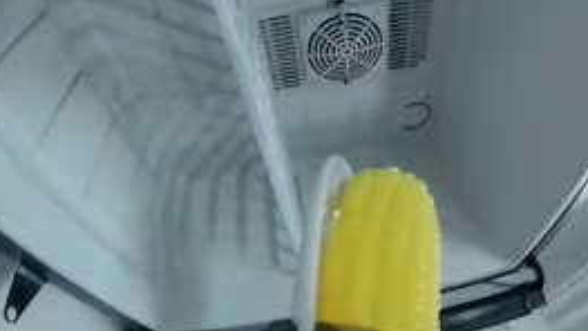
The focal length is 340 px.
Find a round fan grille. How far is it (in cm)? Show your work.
Position in the image: (345, 45)
Edges: (318, 74), (371, 20)
Apparent span = sqrt((371 - 318)**2 + (74 - 20)**2) = 76 px
Real span ~ 7.9 cm
Depth = focal length * real span / apparent span = 340 * 7.9 / 76 = 35.3 cm
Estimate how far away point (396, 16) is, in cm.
32.3
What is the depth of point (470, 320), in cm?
32.6
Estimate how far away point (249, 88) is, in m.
0.163
